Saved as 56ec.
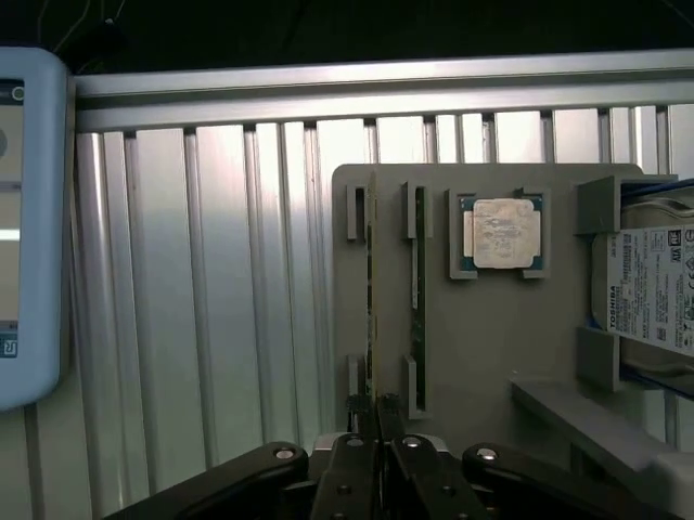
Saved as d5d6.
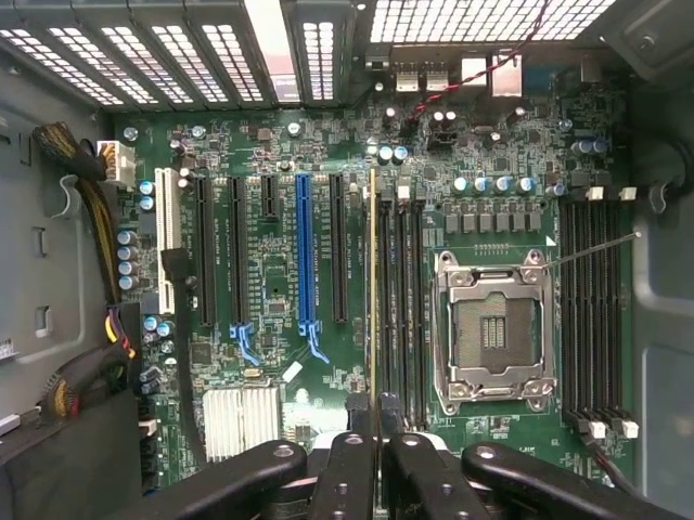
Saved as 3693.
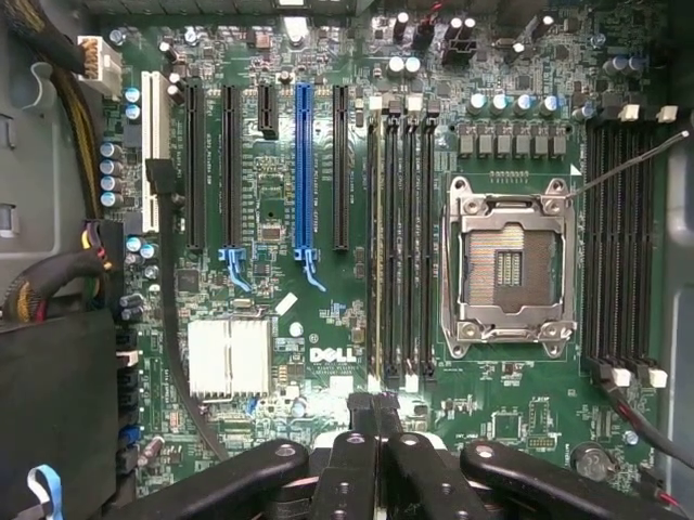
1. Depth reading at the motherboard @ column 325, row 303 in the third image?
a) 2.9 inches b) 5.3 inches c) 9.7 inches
c
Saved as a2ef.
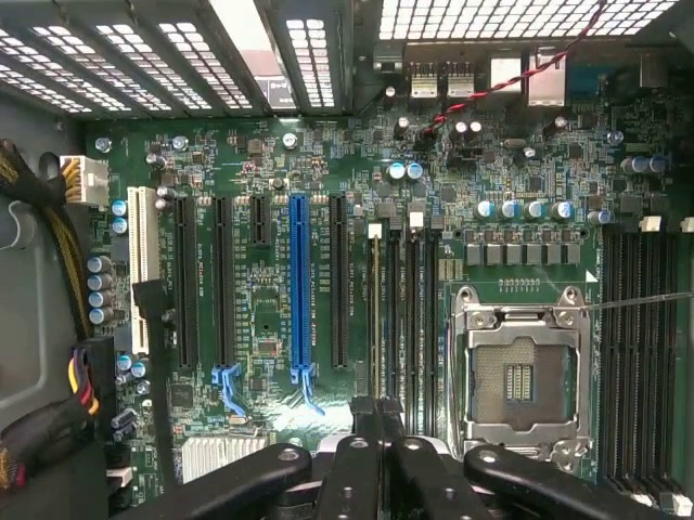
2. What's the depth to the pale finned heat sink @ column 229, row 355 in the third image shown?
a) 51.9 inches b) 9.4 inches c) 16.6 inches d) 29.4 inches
b
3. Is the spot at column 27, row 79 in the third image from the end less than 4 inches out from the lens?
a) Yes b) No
b
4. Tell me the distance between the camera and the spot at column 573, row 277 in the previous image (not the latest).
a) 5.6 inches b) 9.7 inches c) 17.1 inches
b
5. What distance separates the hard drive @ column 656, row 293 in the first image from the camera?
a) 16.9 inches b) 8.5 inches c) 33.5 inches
b
